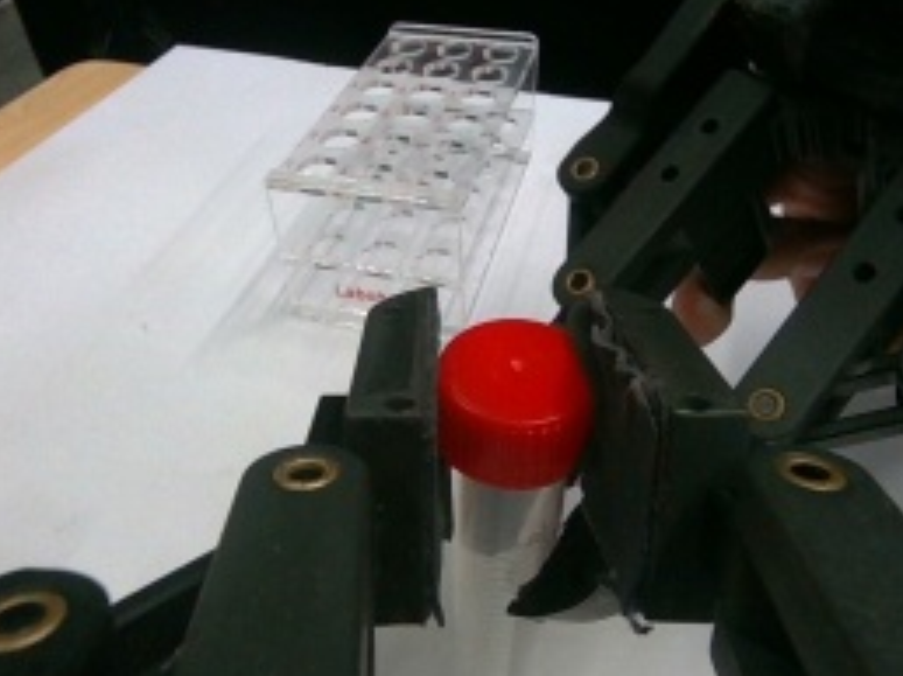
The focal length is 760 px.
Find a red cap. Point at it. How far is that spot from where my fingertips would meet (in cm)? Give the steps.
Where the fingertips would meet: pixel (505, 381), depth ≈ 11.4 cm
Red cap: pixel (516, 390), depth ≈ 8.5 cm
Forward = object depth - fingertip depth = 8.5 - 11.4 = -2.9 cm
Right of the fingertips ≈ -0.1 cm
Down from the fingertips ≈ -0.1 cm
Distance = sqrt(forward^2 + right^2 + down^2) = sqrt((-2.9)^2 + (-0.1)^2 + (-0.1)^2) = 2.9 cm
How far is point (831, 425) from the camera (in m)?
0.112
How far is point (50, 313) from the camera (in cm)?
35.3
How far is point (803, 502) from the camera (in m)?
0.066
